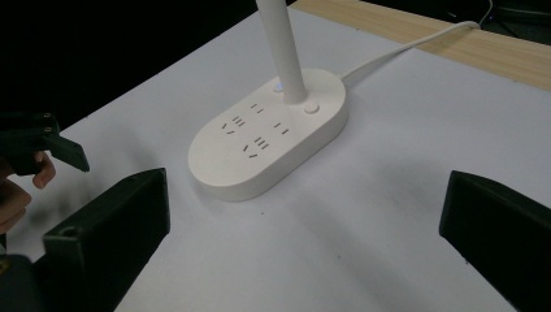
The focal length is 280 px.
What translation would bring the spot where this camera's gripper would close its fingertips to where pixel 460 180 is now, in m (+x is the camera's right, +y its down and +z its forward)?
(0.045, -0.002, -0.031)

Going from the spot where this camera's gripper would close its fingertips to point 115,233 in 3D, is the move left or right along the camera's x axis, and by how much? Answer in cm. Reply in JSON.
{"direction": "left", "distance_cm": 4.7}

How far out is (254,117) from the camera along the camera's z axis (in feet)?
0.961

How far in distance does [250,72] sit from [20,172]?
280 millimetres

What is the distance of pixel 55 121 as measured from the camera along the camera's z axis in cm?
26.8

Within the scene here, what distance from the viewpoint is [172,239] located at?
26.4 cm

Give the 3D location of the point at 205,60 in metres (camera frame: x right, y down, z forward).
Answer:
(-0.110, -0.155, 0.453)

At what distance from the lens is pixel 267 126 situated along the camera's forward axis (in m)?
0.280

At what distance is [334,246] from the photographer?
0.221 m

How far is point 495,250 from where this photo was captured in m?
0.072

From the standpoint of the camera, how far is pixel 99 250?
0.062m

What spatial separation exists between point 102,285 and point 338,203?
0.668 ft

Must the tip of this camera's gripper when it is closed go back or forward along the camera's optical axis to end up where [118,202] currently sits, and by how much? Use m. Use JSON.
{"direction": "back", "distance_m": 0.042}

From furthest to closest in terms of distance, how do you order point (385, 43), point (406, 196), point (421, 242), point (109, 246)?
point (385, 43)
point (406, 196)
point (421, 242)
point (109, 246)

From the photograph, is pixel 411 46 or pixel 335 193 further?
pixel 411 46

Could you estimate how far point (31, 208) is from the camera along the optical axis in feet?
1.135

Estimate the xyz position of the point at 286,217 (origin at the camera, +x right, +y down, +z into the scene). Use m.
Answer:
(0.011, 0.053, 0.247)

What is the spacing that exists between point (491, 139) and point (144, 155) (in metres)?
0.364

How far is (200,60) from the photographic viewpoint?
457 mm

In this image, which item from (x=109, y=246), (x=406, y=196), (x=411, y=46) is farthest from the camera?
(x=411, y=46)

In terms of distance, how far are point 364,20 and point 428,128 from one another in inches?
10.57

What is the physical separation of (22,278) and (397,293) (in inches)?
8.02

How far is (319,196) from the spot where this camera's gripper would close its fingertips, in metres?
0.145

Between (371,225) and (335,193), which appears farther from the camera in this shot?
(335,193)

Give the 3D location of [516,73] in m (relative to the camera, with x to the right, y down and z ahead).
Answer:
(0.255, -0.088, 0.295)
